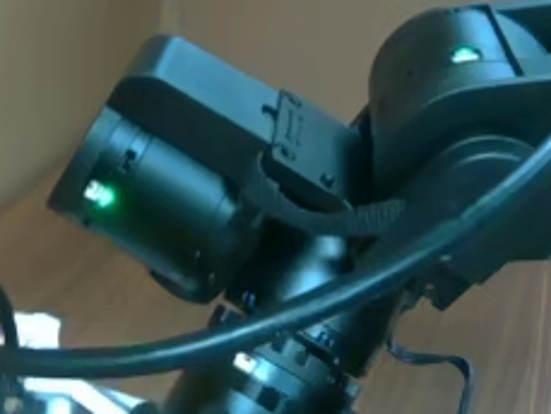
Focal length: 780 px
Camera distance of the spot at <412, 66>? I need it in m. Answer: 0.238
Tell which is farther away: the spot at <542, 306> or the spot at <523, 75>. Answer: spot at <542, 306>
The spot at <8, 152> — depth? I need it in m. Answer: 0.750
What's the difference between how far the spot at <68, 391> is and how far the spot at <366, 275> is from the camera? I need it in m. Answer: 0.069
